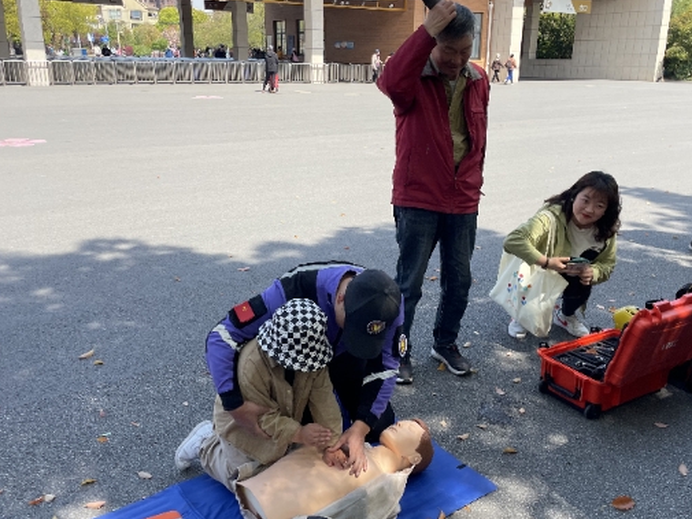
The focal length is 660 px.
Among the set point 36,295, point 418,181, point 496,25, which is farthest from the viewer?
point 496,25

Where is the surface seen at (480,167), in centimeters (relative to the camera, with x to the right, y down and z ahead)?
(77, -53, 374)

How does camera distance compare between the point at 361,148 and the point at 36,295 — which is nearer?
the point at 36,295

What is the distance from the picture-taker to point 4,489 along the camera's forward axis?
119 inches

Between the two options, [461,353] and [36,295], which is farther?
[36,295]

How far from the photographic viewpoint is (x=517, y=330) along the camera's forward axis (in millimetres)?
4607

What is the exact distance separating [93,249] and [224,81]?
25.2 metres

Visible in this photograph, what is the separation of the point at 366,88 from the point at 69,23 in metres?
39.9

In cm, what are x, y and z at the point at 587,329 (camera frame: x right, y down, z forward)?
(173, 50, 464)

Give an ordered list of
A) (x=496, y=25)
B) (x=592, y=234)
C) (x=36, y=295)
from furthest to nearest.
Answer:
1. (x=496, y=25)
2. (x=36, y=295)
3. (x=592, y=234)

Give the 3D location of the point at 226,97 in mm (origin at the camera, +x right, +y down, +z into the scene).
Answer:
(-3959, -5383, 22119)

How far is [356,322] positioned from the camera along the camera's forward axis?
242 centimetres

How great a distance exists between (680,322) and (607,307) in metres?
1.65

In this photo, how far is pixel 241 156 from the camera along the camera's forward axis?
35.5ft

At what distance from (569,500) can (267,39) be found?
156 ft

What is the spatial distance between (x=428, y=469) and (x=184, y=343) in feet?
6.58

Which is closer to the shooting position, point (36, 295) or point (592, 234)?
point (592, 234)

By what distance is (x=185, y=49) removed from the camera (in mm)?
40327

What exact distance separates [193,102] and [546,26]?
34.0m

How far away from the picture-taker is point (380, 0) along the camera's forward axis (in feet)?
115

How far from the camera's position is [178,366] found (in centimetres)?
412

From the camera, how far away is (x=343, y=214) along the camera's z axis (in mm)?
7525

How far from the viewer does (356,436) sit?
9.08 feet
